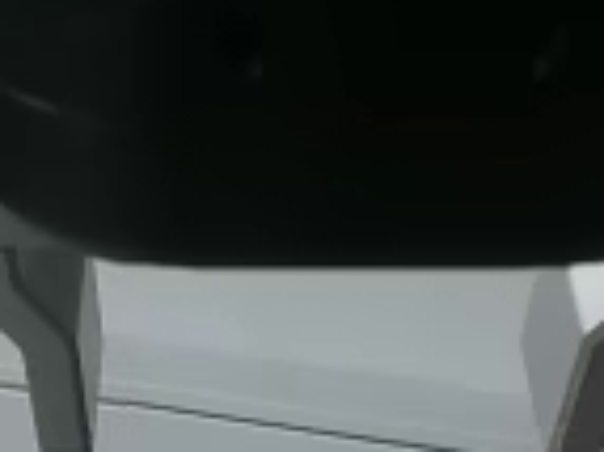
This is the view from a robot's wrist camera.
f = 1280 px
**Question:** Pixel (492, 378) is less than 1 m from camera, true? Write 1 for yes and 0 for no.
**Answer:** 0

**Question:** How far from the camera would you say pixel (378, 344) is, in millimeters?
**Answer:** 1406 mm

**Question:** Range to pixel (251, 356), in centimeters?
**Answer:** 141 cm

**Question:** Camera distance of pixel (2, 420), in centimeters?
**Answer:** 119 cm

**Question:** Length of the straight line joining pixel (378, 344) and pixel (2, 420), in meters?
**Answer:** 0.43 m

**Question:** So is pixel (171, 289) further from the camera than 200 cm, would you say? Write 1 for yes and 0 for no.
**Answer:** 0

